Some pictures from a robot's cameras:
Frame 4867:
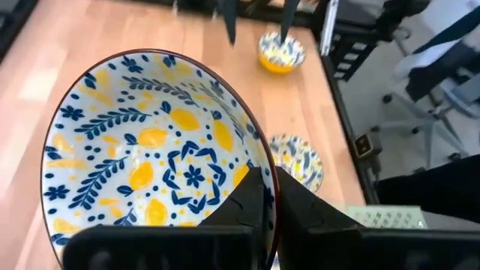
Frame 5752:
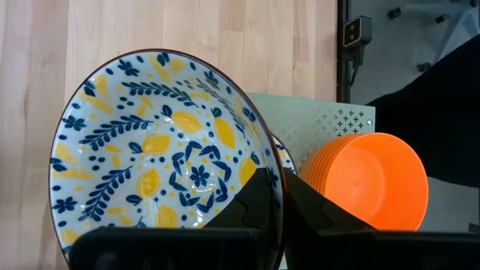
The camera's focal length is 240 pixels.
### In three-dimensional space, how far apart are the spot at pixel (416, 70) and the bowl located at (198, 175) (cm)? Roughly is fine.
194

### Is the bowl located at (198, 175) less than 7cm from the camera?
No.

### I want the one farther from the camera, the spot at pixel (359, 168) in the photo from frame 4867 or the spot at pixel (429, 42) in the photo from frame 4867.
spot at pixel (429, 42) in the photo from frame 4867

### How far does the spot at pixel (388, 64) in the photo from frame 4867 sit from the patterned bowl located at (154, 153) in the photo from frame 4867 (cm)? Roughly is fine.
273

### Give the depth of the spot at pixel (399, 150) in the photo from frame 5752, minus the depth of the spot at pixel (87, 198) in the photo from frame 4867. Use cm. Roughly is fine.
11

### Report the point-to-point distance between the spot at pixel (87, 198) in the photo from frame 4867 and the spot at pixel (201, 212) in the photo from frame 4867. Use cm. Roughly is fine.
7

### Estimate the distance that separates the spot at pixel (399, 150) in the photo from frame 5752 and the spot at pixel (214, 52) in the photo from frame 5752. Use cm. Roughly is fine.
32

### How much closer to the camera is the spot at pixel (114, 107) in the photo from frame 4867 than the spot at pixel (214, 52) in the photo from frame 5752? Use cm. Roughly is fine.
29

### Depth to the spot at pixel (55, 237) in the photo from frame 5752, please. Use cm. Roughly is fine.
37

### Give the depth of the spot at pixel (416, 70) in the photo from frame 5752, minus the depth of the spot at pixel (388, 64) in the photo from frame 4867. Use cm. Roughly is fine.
-73

